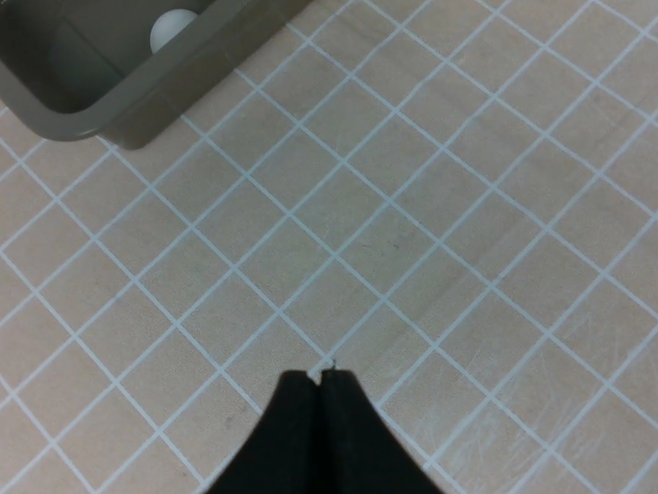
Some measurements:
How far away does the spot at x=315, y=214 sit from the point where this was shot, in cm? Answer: Approx. 40.5 centimeters
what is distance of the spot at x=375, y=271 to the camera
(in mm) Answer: Approx. 391 millimeters
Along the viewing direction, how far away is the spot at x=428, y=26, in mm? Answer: Approx. 443 millimeters
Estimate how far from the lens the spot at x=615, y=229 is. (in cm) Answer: Approx. 39.1 centimeters
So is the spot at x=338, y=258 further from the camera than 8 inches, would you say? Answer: Yes
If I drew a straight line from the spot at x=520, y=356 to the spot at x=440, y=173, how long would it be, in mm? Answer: Approx. 119 millimeters
